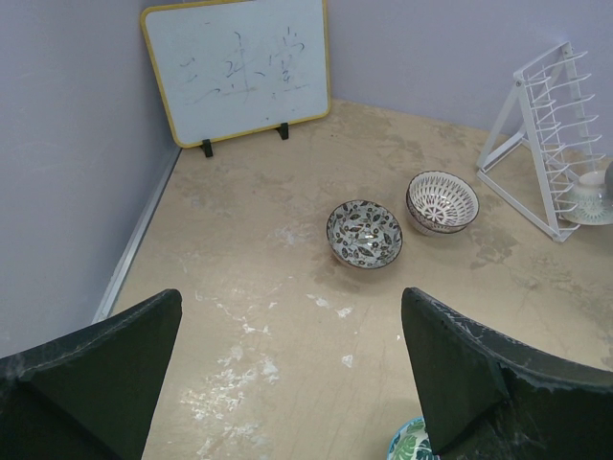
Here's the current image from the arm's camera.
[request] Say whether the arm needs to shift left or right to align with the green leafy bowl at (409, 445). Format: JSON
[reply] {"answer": "right"}
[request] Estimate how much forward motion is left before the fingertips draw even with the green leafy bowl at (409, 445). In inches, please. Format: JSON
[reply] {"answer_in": 1.4}
